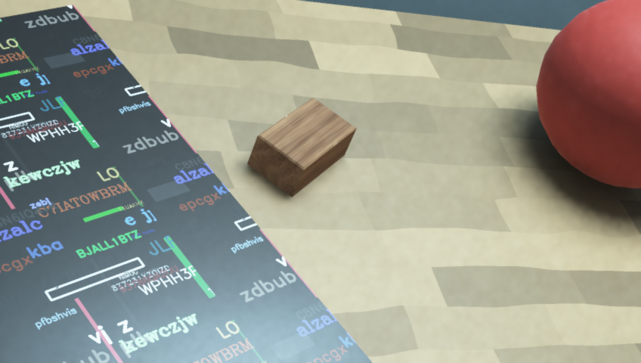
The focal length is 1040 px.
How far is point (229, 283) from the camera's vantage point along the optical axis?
11.80 inches

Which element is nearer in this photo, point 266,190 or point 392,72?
point 266,190

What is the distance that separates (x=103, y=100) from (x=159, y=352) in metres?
0.099

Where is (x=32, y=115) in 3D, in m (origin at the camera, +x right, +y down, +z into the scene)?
(-0.090, -0.021, 0.323)

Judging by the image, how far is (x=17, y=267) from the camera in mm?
280

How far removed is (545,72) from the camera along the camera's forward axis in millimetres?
427

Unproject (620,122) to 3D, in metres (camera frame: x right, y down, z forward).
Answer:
(0.116, -0.023, 0.399)

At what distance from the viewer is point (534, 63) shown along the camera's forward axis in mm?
497

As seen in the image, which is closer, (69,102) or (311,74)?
(69,102)

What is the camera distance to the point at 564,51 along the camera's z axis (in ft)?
1.365

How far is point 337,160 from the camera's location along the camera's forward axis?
399 millimetres

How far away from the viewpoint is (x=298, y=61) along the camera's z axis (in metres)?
0.438

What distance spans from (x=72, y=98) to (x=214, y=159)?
64 mm

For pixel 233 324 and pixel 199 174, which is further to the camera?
pixel 199 174

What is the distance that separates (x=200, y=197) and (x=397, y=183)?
0.106m

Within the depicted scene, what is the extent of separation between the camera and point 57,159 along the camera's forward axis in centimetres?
31.3

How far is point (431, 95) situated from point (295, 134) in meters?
0.094
